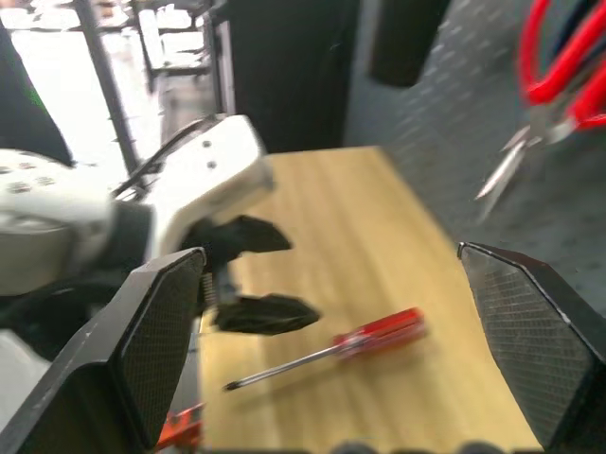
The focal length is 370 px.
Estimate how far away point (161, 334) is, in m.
0.076
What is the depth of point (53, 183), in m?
0.168
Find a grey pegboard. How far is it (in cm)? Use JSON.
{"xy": [442, 128], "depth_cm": 40.6}
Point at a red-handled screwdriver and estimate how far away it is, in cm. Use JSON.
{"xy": [401, 328], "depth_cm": 30.9}
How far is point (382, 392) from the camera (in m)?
0.285
